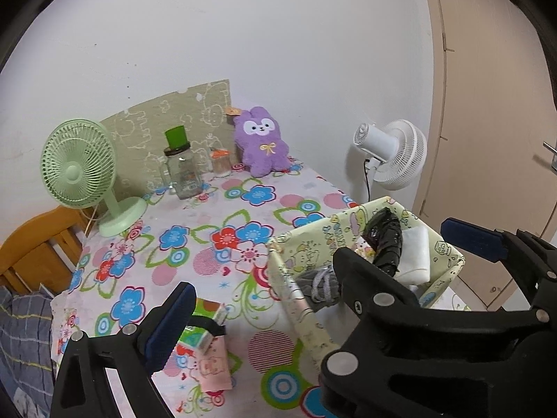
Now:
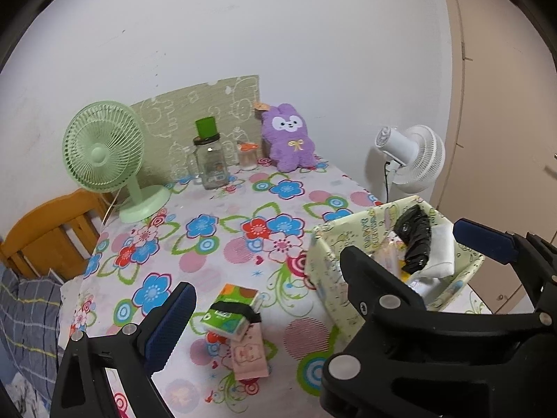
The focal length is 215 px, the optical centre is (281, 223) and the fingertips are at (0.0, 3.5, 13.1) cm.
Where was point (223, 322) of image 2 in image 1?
[187, 336]
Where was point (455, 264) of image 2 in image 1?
[431, 270]
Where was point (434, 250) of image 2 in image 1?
[406, 257]
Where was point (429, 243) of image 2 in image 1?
[399, 249]
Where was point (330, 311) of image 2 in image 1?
[294, 323]
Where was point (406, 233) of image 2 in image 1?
[374, 239]
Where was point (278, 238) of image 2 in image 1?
[245, 248]
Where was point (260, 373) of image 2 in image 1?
[224, 385]
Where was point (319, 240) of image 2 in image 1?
[273, 253]
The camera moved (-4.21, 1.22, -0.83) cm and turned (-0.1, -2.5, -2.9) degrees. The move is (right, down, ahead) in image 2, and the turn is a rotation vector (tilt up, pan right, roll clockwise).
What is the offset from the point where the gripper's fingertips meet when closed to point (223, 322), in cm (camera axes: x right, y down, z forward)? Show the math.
In image 1: (187, 336)
Lens distortion: too large to triangulate
Estimated depth ≈ 23.2 cm
Right of the camera ≈ -6.9 cm
Down from the camera ≈ 11.8 cm
From the fingertips = (right, down, depth) - fingertips = (-6.9, 11.8, 23.2) - (0.0, 3.5, 13.1) = (-6.9, 8.3, 10.1) cm
Between the fingers? no
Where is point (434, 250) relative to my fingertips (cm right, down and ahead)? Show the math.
In image 1: (406, 257)
Lens distortion: too large to triangulate
Estimated depth ≈ 23.5 cm
Right of the camera ≈ 20.9 cm
Down from the camera ≈ 3.7 cm
From the fingertips = (right, down, depth) - fingertips = (20.9, 3.7, 23.5) - (0.0, 3.5, 13.1) = (20.9, 0.2, 10.4) cm
Between the fingers? no
